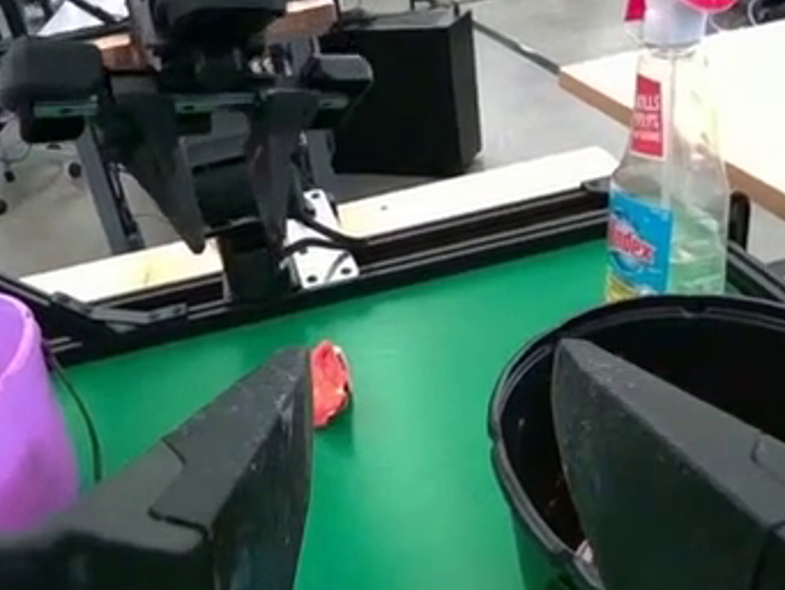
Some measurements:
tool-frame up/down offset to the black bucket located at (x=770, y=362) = down 4.5 in
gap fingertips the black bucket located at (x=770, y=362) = 12.0 in
